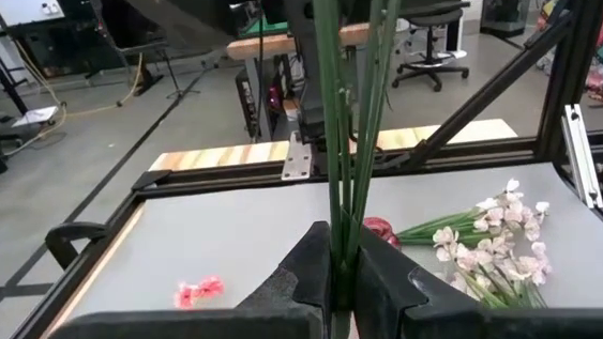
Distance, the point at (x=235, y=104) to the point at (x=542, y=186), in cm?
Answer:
323.1 cm.
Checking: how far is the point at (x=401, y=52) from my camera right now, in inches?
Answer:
146.8 in.
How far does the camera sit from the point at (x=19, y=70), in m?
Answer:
4.400 m.
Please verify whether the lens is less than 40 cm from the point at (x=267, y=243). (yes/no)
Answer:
No.
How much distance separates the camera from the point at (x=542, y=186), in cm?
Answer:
51.1 cm.
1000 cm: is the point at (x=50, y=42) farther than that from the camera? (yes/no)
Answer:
No.
